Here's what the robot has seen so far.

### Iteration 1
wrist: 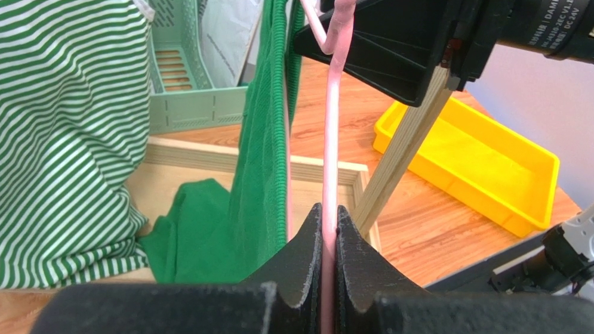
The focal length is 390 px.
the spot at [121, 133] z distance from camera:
0.522 metres
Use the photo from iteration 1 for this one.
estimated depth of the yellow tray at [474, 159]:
0.833 metres

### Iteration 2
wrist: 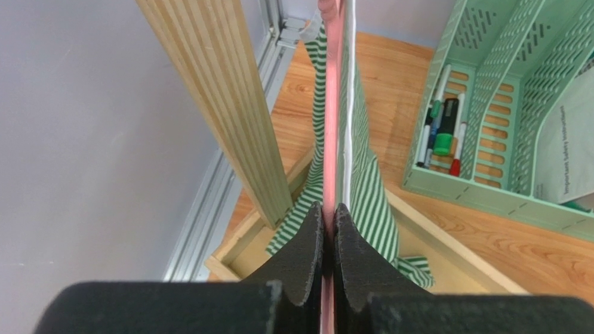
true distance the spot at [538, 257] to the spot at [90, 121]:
0.600 metres
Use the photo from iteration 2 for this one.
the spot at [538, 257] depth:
0.542 metres
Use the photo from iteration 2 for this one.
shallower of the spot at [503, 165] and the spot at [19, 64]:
the spot at [19, 64]
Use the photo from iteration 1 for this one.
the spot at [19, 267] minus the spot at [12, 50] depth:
0.062 metres
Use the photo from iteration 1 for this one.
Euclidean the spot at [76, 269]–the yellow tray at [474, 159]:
0.757 metres
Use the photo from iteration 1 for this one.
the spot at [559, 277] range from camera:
0.572 metres
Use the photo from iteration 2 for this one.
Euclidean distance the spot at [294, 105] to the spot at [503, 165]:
0.358 metres
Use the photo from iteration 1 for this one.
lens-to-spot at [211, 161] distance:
0.657 metres
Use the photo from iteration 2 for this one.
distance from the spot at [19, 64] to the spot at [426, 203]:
0.511 metres
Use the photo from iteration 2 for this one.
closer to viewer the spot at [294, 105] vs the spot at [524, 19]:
the spot at [524, 19]
